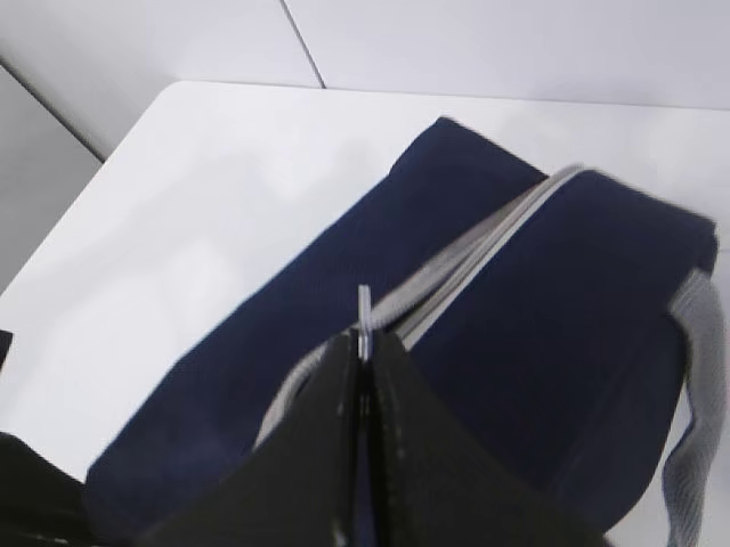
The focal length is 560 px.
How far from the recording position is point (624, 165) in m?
0.454

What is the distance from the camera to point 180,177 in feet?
2.123

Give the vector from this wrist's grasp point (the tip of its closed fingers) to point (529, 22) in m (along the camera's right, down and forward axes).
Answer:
(0.132, -0.212, 0.333)

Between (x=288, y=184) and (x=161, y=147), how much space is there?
212mm

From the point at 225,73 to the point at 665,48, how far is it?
49.8cm

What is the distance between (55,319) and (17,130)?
0.613m

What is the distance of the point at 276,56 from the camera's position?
2.081 ft

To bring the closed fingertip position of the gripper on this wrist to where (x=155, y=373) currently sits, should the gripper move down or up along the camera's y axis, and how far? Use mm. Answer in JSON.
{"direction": "down", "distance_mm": 79}

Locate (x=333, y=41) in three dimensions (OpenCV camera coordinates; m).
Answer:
(-0.035, -0.215, 0.572)

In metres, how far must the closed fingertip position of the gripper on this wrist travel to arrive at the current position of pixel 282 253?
0.415

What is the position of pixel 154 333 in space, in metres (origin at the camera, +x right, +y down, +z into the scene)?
(-0.196, 0.074, 0.516)

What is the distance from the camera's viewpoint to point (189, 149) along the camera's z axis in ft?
2.202

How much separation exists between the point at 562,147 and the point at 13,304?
1.917ft

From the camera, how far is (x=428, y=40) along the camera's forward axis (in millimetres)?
518

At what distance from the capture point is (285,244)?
0.534m

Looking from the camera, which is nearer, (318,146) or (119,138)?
(318,146)

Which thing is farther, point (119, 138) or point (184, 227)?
point (119, 138)

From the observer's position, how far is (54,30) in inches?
31.00

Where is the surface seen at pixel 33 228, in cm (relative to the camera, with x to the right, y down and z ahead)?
(-63.3, -4.6, 107.1)

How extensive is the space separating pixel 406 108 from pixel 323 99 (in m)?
0.109

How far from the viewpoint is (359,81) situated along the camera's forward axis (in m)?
0.611

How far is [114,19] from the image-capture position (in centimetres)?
70.3

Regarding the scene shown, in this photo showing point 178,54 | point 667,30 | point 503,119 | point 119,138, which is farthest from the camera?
point 119,138

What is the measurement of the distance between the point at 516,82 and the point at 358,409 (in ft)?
1.579

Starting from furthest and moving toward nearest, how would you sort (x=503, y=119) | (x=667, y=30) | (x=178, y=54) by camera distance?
1. (x=178, y=54)
2. (x=503, y=119)
3. (x=667, y=30)

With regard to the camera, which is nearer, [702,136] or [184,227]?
[702,136]

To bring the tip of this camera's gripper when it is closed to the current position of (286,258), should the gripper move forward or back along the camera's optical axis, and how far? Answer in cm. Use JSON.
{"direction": "forward", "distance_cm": 40.1}
